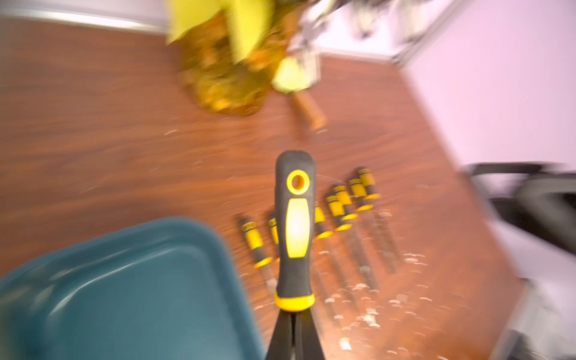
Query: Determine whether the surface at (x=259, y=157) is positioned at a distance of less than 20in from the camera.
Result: Yes
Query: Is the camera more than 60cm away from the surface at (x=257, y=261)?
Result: No
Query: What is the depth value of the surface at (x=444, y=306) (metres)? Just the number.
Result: 0.393
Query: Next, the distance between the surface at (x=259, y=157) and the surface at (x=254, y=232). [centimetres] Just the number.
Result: 11.8
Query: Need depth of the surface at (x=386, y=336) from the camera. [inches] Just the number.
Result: 12.4
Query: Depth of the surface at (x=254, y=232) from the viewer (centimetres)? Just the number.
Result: 27.2
